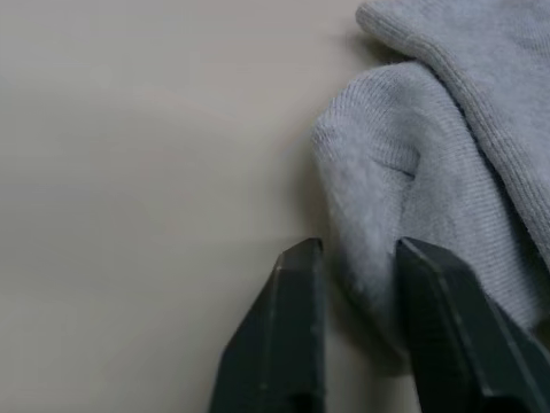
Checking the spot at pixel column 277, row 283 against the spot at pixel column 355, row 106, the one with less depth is the spot at pixel column 277, row 283.
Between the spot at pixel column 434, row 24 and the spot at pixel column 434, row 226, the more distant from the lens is the spot at pixel column 434, row 24.
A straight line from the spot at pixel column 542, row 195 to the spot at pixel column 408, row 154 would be 3.1 cm long.
